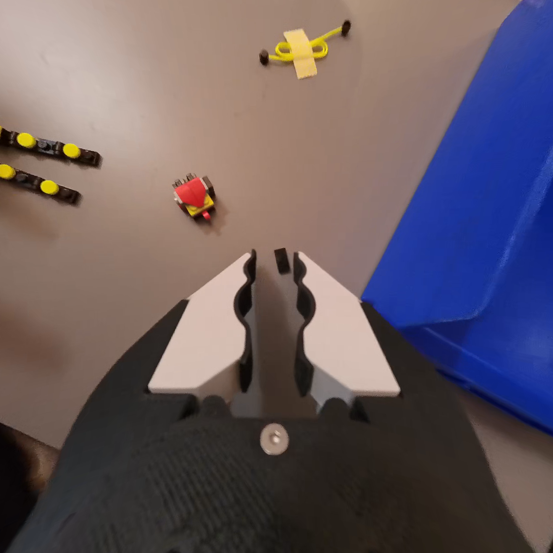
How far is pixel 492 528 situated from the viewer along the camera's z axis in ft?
0.14

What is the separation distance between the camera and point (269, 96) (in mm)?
169

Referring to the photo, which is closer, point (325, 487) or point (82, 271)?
point (325, 487)

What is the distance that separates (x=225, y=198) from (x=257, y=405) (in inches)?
5.62

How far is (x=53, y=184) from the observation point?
0.461 feet

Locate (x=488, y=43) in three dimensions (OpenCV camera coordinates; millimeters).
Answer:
(176, -193, 196)

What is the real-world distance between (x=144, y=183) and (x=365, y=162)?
0.514 feet

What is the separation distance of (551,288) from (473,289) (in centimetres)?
20.0

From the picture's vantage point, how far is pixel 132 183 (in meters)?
0.15

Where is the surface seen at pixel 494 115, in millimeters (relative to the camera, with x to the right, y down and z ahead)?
(117, -87, 128)

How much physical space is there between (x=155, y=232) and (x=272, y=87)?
13.2 centimetres

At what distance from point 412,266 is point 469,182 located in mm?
48

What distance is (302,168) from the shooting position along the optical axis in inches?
6.74

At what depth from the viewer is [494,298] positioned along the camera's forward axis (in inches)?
7.47

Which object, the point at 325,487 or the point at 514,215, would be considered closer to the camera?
the point at 325,487

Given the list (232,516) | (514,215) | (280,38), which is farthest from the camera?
(280,38)

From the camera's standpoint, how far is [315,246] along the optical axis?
171mm

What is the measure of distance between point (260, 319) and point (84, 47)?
0.688 feet

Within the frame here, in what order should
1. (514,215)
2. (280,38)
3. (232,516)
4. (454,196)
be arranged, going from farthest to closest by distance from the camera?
(280,38) → (454,196) → (514,215) → (232,516)

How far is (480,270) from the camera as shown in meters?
0.08

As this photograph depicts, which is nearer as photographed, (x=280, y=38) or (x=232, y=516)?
(x=232, y=516)

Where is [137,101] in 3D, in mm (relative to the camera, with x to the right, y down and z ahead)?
(-92, -115, 156)

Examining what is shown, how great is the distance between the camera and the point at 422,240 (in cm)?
13.1
